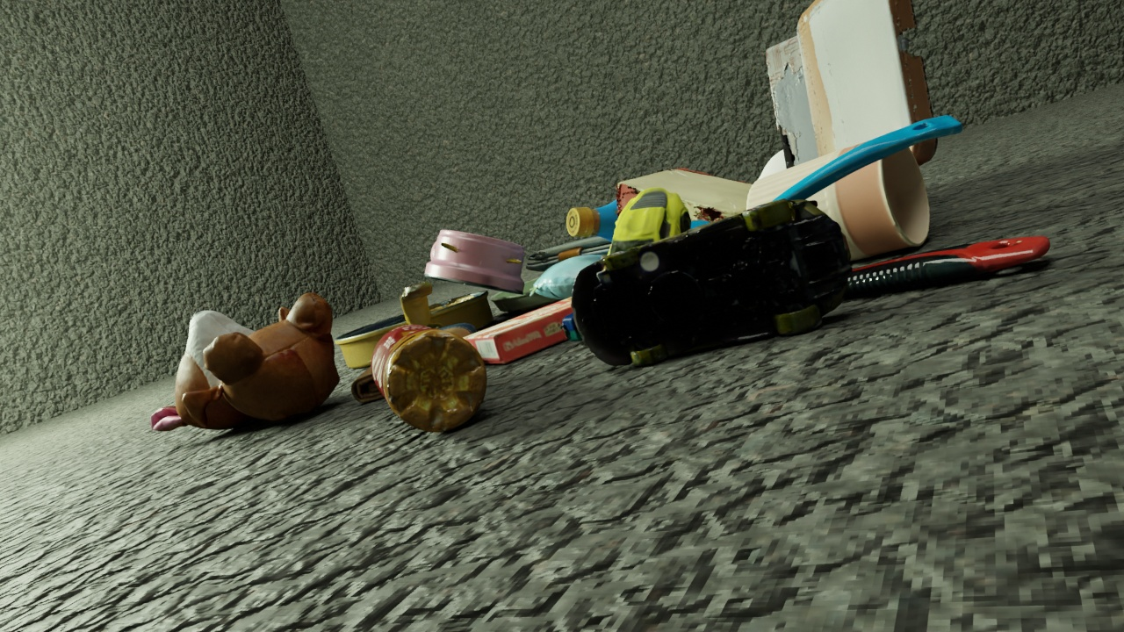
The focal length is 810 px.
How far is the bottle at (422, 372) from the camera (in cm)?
52.5
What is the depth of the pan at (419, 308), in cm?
92.7
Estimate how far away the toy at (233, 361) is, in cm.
73.0
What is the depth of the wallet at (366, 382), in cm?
70.3
